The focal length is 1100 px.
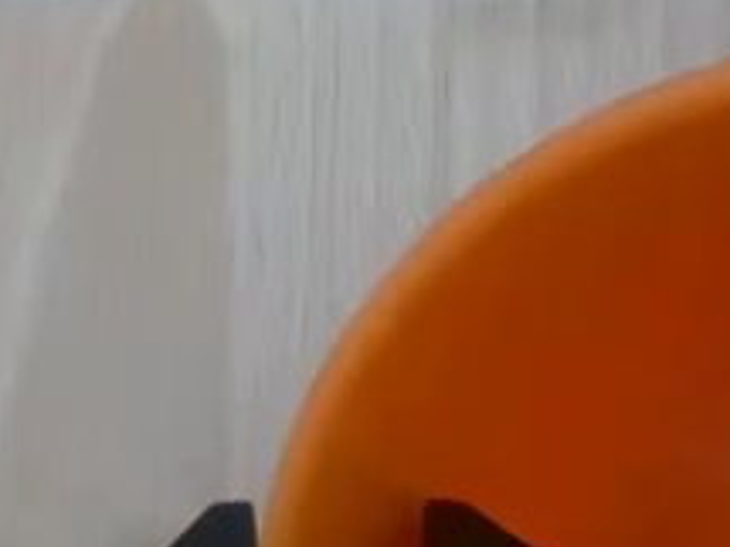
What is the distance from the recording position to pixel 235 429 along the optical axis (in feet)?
0.56

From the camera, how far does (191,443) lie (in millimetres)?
171

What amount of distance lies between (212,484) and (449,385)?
0.244 feet

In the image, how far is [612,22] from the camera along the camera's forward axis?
7.52 inches

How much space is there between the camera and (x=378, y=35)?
0.621 ft

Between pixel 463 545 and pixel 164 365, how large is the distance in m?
0.09

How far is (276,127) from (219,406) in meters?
0.05

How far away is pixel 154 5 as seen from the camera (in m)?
0.19

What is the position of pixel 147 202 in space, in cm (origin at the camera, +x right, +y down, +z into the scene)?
(-3.6, -1.2, 18.1)

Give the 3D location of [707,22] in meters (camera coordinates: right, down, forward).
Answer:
(0.056, -0.041, 0.192)

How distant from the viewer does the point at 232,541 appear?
0.298 feet

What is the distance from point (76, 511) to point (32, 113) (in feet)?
0.22

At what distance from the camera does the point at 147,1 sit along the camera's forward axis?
7.44 inches

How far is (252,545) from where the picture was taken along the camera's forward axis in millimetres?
91

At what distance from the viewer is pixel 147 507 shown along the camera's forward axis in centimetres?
16.9

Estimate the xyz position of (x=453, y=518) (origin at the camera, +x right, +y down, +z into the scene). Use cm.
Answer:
(0.8, 2.2, 9.9)
